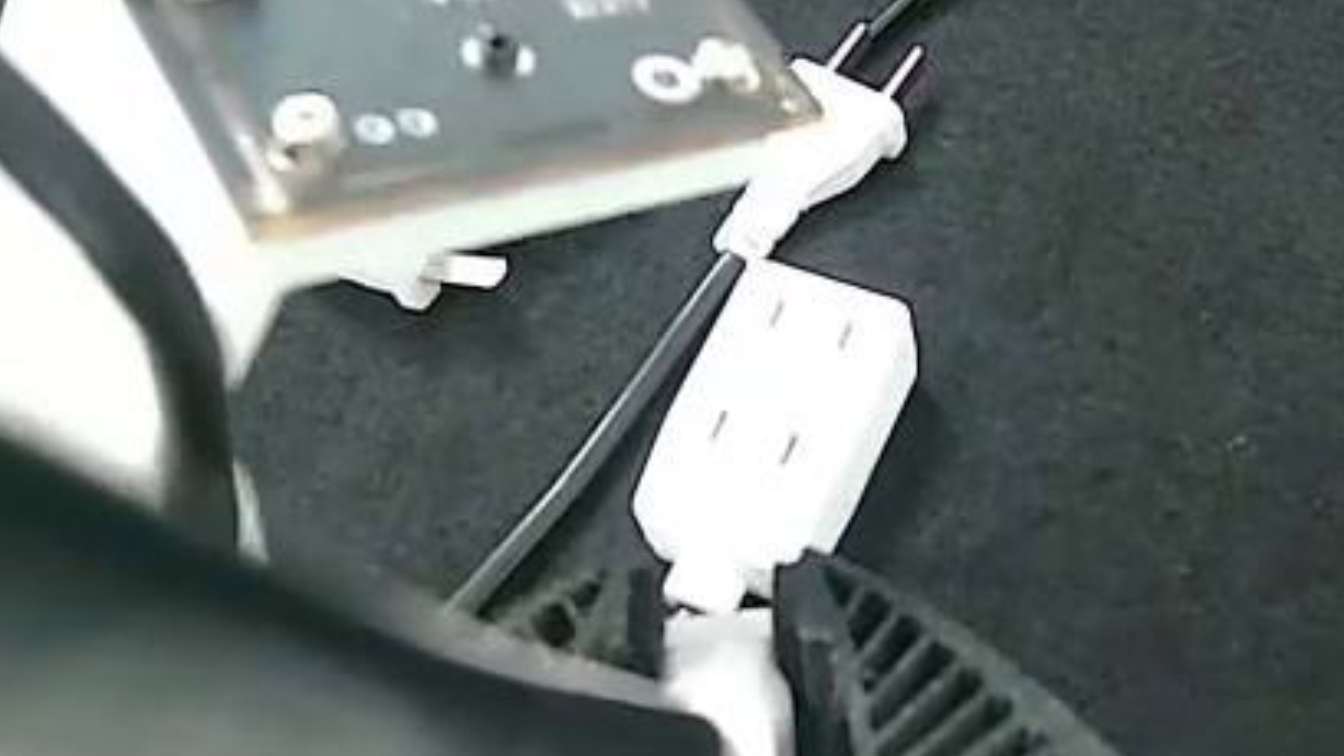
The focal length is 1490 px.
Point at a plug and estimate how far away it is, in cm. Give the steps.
Position in the image: (796, 386)
Edge pixels: (678, 396), (863, 489)
Span in pixels = sqrt((863 - 678)**2 + (489 - 396)**2) = 207 px
Physical span ~ 3.2 cm
Depth = focal length * physical span / span in pixels = 1490 * 3.2 / 207 = 23.0 cm
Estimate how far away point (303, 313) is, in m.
0.268
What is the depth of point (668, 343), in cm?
25.6
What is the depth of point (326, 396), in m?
0.259
